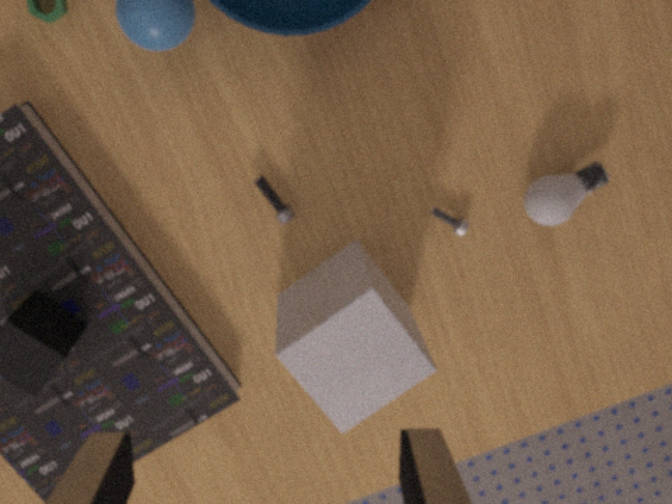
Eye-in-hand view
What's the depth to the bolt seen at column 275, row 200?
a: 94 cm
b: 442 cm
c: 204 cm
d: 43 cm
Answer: d
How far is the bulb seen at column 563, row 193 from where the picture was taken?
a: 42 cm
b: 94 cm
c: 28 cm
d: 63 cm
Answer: a
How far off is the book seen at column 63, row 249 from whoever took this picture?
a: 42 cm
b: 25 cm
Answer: a
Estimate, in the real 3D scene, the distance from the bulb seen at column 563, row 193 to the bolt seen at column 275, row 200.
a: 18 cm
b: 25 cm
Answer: a
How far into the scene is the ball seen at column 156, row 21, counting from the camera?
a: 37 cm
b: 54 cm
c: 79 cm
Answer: a
